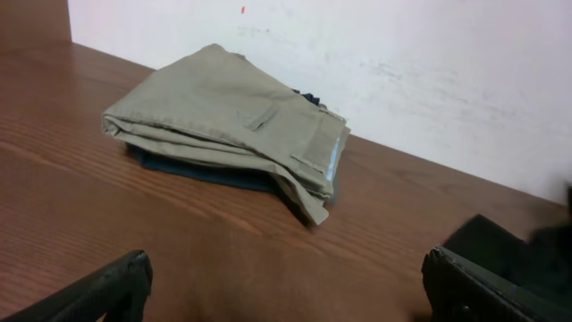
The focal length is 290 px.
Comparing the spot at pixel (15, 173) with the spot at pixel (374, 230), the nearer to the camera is the spot at pixel (15, 173).
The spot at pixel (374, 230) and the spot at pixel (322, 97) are 29.8cm apart.
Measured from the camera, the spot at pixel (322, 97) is 57.7cm away.
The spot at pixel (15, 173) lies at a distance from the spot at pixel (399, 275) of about 42.0cm.
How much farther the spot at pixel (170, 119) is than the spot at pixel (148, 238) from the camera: 4.8cm.
